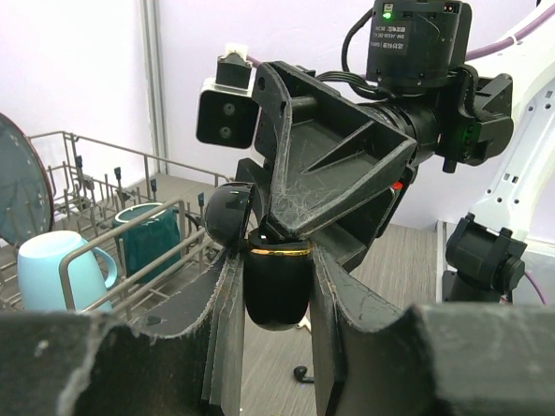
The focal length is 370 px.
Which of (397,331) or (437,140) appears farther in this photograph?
(437,140)

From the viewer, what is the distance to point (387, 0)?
0.747ft

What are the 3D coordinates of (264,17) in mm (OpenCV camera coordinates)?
(-28, -405, 777)

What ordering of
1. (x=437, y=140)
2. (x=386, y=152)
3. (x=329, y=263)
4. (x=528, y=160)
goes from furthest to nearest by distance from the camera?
(x=528, y=160), (x=437, y=140), (x=386, y=152), (x=329, y=263)

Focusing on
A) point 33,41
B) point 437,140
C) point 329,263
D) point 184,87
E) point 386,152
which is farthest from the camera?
point 184,87

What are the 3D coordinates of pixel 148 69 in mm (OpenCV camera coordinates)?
(-321, -343, 915)

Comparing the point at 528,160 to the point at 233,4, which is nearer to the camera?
the point at 528,160

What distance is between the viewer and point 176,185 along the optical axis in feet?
2.993

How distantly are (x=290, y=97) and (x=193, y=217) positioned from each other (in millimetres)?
460

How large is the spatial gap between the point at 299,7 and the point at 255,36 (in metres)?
0.116

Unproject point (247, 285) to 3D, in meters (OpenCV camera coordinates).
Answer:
(-0.010, 0.026, 0.124)

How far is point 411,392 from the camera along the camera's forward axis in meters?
0.037

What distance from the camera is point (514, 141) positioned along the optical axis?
446 mm

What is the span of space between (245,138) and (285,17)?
59.9cm

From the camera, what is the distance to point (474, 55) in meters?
0.323

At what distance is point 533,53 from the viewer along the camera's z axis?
313 mm

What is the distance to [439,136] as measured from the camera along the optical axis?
0.273m

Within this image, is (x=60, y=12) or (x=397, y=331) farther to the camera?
(x=60, y=12)

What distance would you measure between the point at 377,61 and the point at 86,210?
68.8 centimetres

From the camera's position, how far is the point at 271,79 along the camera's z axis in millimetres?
202

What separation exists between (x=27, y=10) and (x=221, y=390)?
0.790 metres

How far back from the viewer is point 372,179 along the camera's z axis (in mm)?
158

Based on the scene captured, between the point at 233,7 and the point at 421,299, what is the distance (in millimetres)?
700
